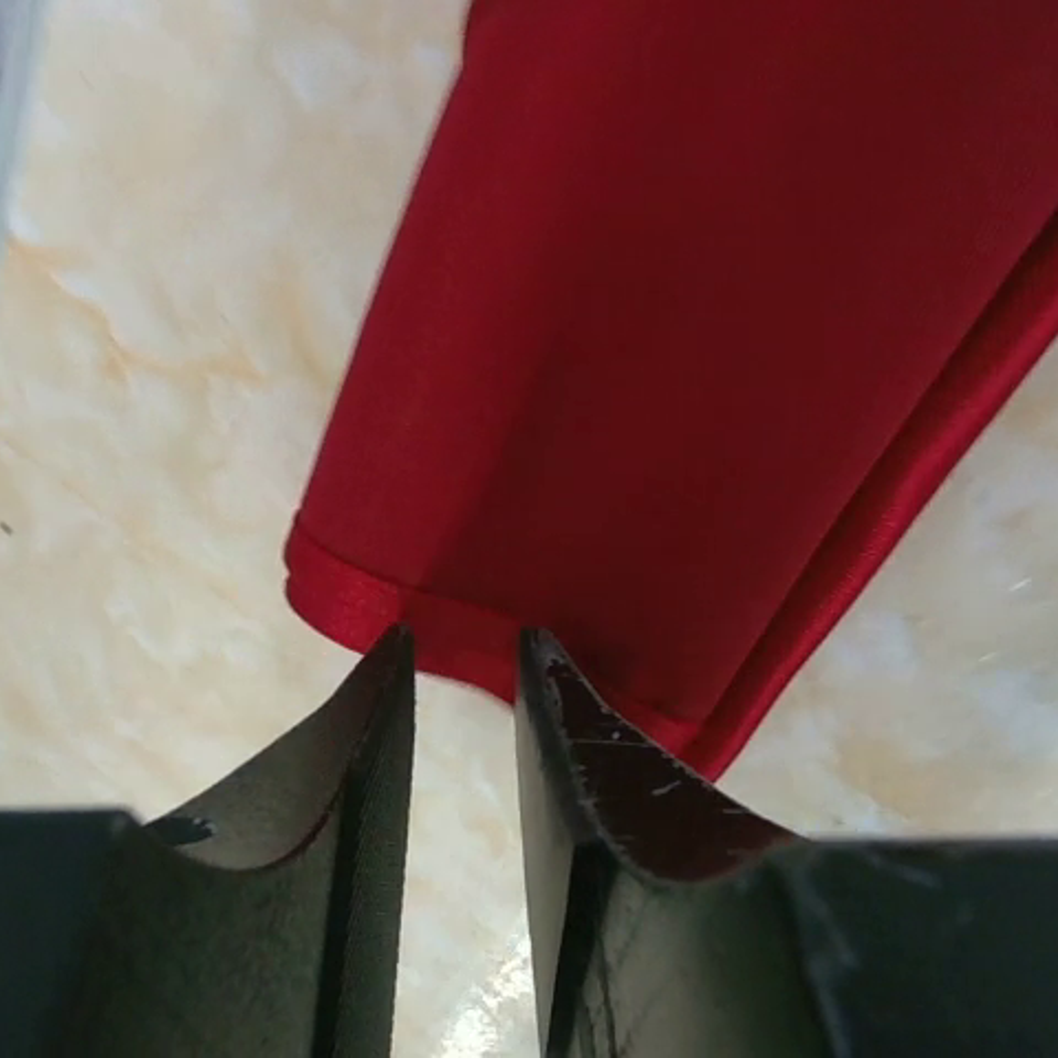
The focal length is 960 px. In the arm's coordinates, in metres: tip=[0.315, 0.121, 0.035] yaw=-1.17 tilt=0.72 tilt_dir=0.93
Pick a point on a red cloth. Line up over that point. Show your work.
Red cloth: at (776, 210)
Where the gripper would land: (465, 652)
Gap right in the picture ≈ 0.043 m
Gap up in the picture ≈ 0.065 m
Picture right, in the arm's axes = (cos(yaw), sin(yaw)) = (cos(-1.17), sin(-1.17)) = (0.390, -0.921)
Picture up, in the arm's axes = (-sin(yaw), cos(yaw)) = (0.921, 0.390)
Move = gap right × picture right + gap up × picture up = 0.043 × (0.390, -0.921) + 0.065 × (0.921, 0.390) = (0.077, -0.014) m
Target = tip + move = (0.315, 0.121) + (0.077, -0.014) = (0.392, 0.107) m
Length of the move = √(0.077² + (-0.014)²) = 0.078 m
Lined up to begin with (within 0.02 m)? 0.078 ≥ 0.02, so no
